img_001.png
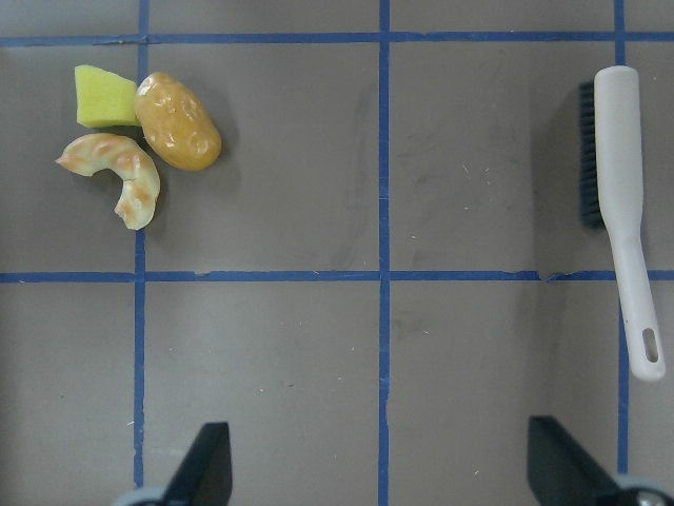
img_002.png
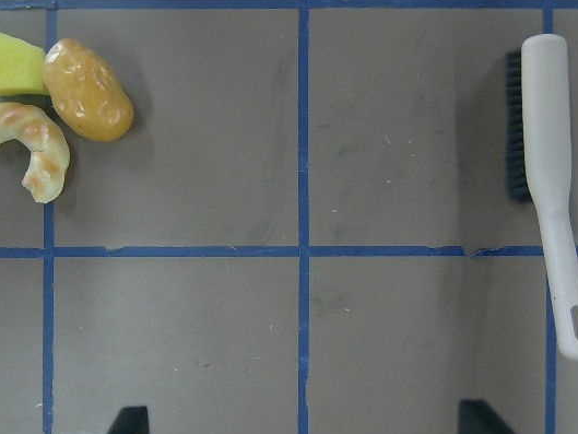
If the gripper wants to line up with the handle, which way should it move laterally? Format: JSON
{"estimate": "right"}

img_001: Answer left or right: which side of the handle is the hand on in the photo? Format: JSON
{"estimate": "left"}

